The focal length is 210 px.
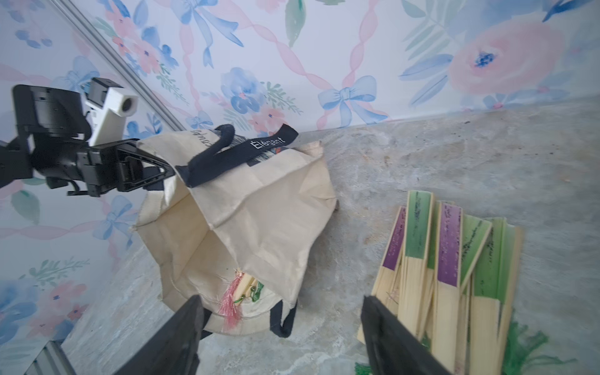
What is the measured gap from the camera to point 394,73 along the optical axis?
0.461 meters

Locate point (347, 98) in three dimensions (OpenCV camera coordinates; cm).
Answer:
(15.0, -21.4, 54.0)

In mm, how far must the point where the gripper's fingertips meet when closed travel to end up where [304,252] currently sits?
209

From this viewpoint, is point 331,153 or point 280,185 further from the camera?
point 331,153

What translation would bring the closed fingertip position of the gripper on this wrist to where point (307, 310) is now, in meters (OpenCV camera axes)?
(0.030, 0.143, 0.260)

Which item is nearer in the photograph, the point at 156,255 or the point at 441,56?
the point at 156,255

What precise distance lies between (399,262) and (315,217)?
0.474 feet

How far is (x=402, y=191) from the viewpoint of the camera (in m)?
0.407

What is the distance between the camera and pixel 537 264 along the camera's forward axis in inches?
10.83

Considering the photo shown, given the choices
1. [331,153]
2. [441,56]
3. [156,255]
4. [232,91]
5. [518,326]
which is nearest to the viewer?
[518,326]

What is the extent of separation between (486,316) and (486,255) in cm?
7.7

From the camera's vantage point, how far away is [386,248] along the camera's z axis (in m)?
0.348

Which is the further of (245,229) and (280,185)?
(280,185)

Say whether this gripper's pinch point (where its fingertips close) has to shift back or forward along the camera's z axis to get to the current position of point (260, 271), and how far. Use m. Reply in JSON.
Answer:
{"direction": "forward", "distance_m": 0.170}

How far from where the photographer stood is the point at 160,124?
877 mm

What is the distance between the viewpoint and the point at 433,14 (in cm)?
36.9

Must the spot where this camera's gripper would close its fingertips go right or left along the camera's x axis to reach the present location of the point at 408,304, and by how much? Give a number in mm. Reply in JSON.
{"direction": "right", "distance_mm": 158}

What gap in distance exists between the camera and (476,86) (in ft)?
1.388

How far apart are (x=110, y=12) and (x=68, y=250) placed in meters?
0.670

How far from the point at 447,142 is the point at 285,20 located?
422 mm

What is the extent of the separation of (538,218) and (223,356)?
1.742 feet

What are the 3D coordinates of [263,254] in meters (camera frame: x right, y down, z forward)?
(-0.034, 0.085, 0.285)

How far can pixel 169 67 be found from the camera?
68.2 centimetres

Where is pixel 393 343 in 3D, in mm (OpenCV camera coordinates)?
(34, 48, 69)

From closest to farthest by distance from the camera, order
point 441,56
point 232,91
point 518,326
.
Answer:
point 518,326 < point 441,56 < point 232,91

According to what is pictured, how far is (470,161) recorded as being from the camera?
15.26 inches

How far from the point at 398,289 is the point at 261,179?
0.813ft
